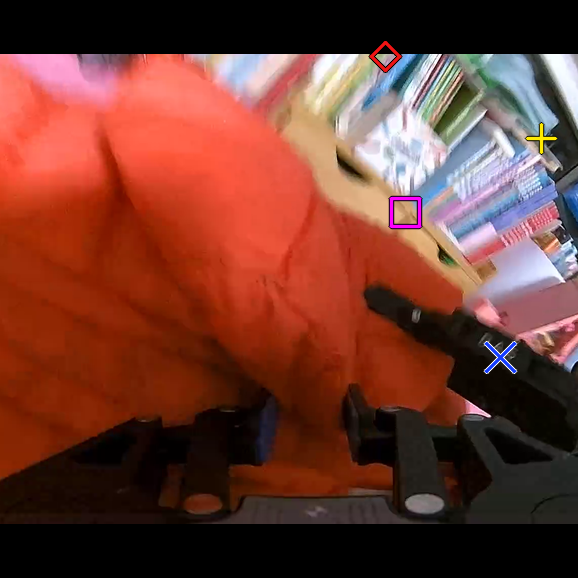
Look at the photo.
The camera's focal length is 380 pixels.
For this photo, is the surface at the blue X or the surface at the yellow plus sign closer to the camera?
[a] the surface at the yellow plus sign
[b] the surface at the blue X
[b]

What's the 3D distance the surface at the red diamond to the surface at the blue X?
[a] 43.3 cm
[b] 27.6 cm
[a]

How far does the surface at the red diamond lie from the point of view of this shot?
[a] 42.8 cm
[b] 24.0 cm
[a]

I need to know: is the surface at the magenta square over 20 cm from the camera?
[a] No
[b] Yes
[b]

